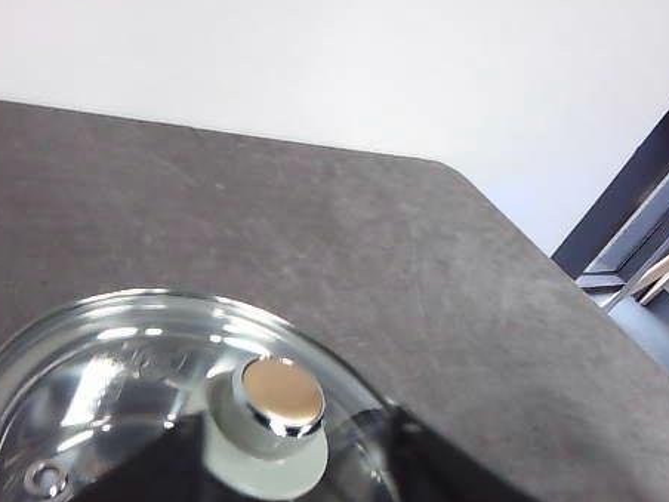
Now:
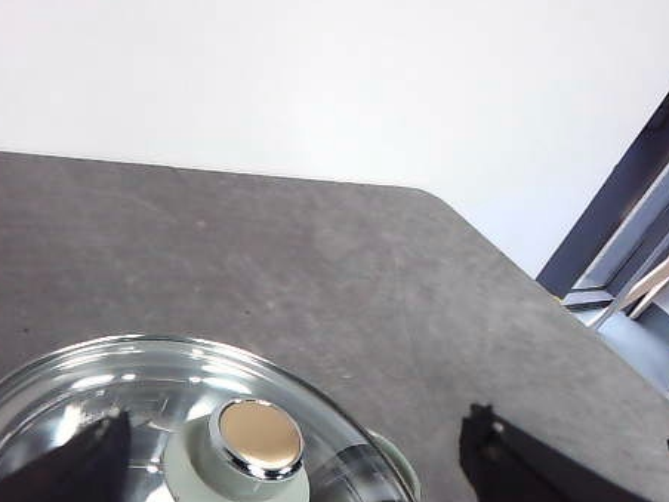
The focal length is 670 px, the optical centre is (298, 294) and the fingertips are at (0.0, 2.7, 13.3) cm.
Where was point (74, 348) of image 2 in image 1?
[98, 299]
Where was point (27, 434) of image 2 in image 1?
[50, 381]
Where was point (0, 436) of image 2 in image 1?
[23, 381]
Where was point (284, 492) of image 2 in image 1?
[303, 450]
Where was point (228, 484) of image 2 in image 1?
[249, 440]
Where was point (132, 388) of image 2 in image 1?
[154, 342]
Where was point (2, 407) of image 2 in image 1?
[25, 354]
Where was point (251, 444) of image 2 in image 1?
[274, 400]
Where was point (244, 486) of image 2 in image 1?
[265, 442]
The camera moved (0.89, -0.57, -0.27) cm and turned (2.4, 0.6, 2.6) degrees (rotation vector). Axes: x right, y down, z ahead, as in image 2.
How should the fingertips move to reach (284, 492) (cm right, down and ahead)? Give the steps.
Match in image 1: (303, 450)
Lens distortion: small
Corrected for the turn = (303, 450) rotated by (-2.4, -0.6, -2.6) degrees = (304, 480)
Parallax in x = 304 − 284 = 20 px
Pixels from centre = 304 − 298 = 6 px
Depth = (focal length × move right − pixels from centre × move ahead) / parallax = (670 × 0.89 − 6 × (-0.27)) / 20 = (596.3 − (-1.62)) / 20 = 597.92 / 20 = 29.9 cm
Right of the camera = (x − centre x) × depth / focal length = (284 − 298) × 29.9 / 670 = -0.6 cm
Down from the camera = (y − centre y) × depth / focal length = (492 − 294) × 29.9 / 670 = 8.8 cm
Offset = (right, down, depth) − fingertips = (-0.6, 8.8, 29.9) − (0.0, 2.7, 13.3) = (-0.6, 6.1, 16.6) cm
Is that point where the fingertips would close? no
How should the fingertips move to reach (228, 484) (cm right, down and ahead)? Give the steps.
Match in image 1: (249, 440)
Lens distortion: small
Corrected for the turn = (249, 440) rotated by (-2.4, -0.6, -2.6) degrees = (249, 472)
Parallax in x = 249 − 228 = 21 px
Pixels from centre = 249 − 298 = -49 px
Depth = (focal length × move right − pixels from centre × move ahead) / parallax = (670 × 0.89 − (-49) × (-0.27)) / 21 = (596.3 − 13.23) / 21 = 583.07 / 21 = 27.8 cm
Right of the camera = (x − centre x) × depth / focal length = (228 − 298) × 27.8 / 670 = -2.9 cm
Down from the camera = (y − centre y) × depth / focal length = (484 − 294) × 27.8 / 670 = 7.9 cm
Offset = (right, down, depth) − fingertips = (-2.9, 7.9, 27.8) − (0.0, 2.7, 13.3) = (-2.9, 5.2, 14.5) cm
Is that point where the fingertips would close? no
